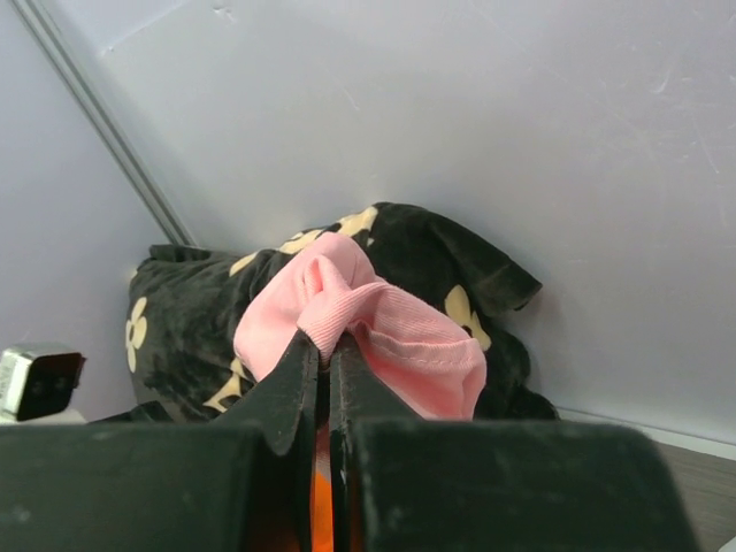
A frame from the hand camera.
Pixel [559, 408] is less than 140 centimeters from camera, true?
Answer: yes
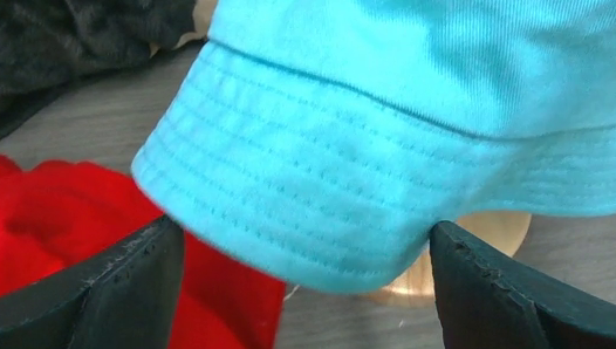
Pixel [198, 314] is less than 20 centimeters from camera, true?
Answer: no
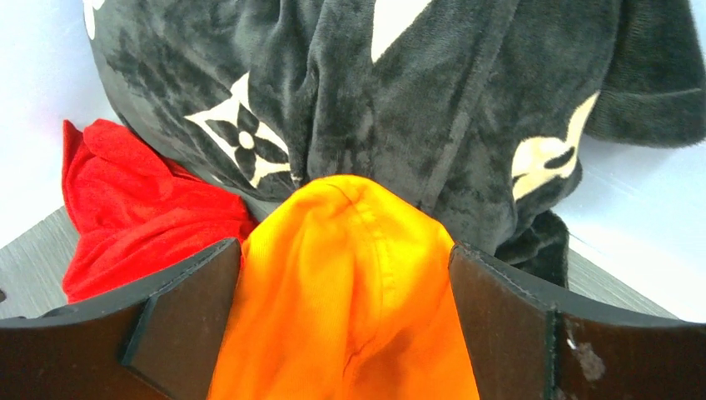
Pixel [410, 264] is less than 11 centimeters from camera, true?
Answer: no
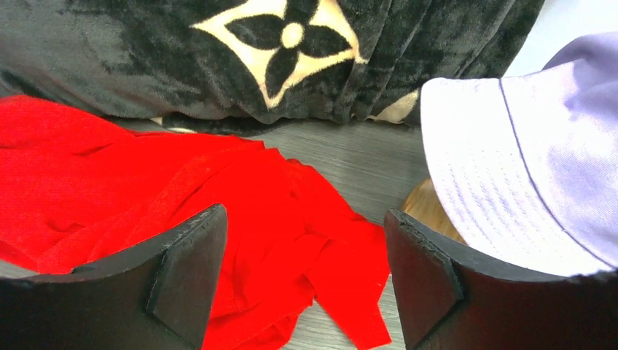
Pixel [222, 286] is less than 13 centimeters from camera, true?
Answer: no
